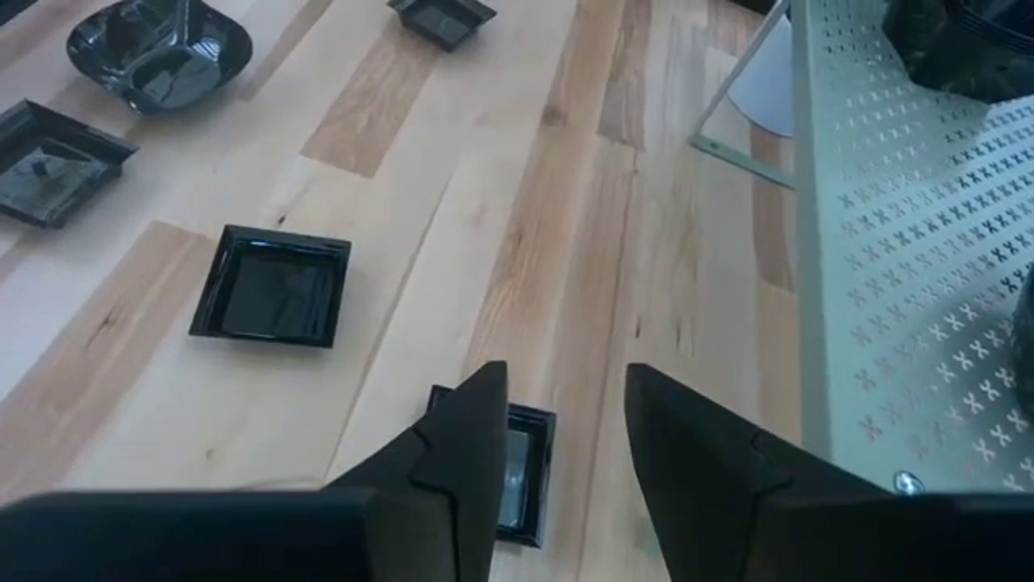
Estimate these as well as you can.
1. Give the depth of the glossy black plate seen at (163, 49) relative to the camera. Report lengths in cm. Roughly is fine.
31 cm.
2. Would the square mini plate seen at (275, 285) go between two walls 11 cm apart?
Yep.
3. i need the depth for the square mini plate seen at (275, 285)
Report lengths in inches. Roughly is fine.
10 in.
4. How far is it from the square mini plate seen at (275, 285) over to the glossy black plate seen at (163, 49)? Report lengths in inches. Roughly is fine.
7 in.
